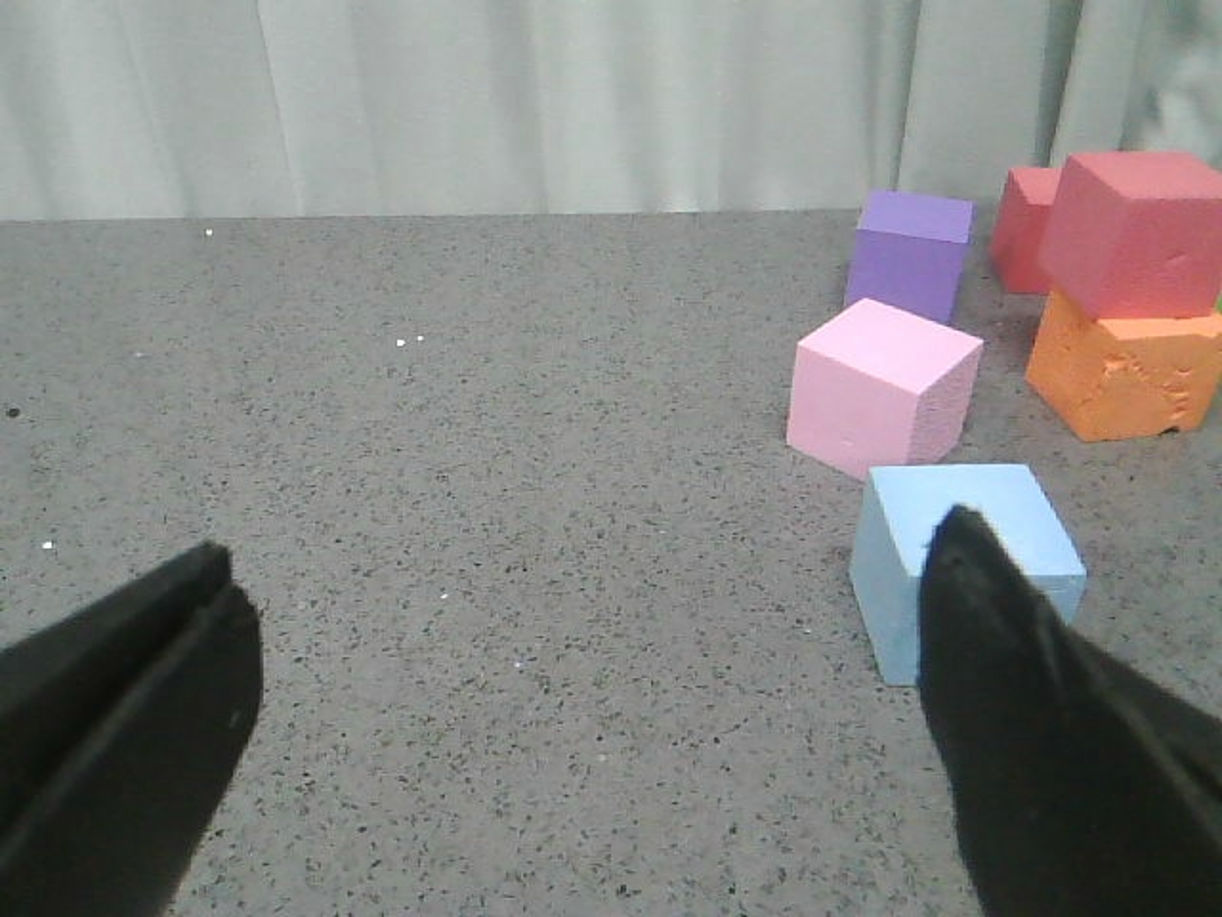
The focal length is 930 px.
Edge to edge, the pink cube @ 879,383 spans 8.4 cm.
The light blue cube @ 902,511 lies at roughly 34.3 cm from the camera.
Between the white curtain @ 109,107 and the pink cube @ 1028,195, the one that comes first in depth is the pink cube.
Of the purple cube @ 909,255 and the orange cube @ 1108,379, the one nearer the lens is the orange cube.
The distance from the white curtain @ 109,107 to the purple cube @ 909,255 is 55.4 cm.
